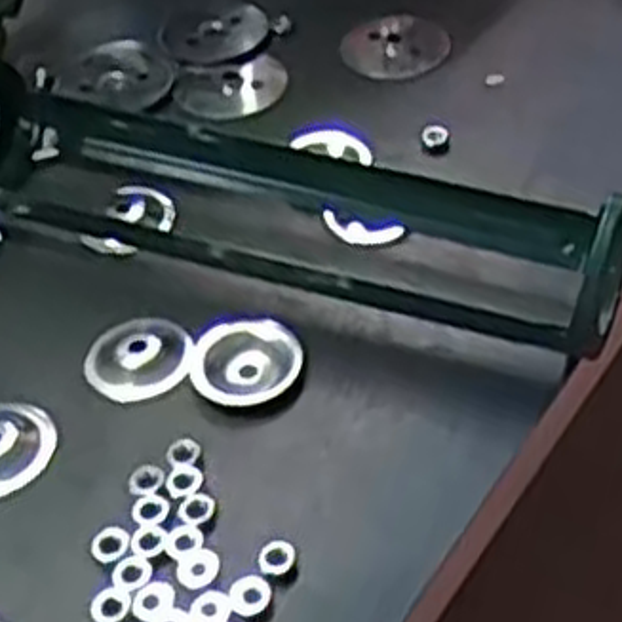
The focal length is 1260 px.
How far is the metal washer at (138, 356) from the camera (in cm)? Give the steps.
Opposite edges: (83, 362), (189, 362)
Physical size ~ 3.4 cm
Size in the image = 189 - 83 = 106 px
Depth = focal length * physical size / size in the image = 1260 * 3.4 / 106 = 40.4 cm
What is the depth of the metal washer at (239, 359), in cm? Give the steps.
Opposite edges: (190, 365), (305, 365)
Physical size ~ 3.7 cm
Size in the image = 305 - 190 = 115 px
Depth = focal length * physical size / size in the image = 1260 * 3.7 / 115 = 40.5 cm
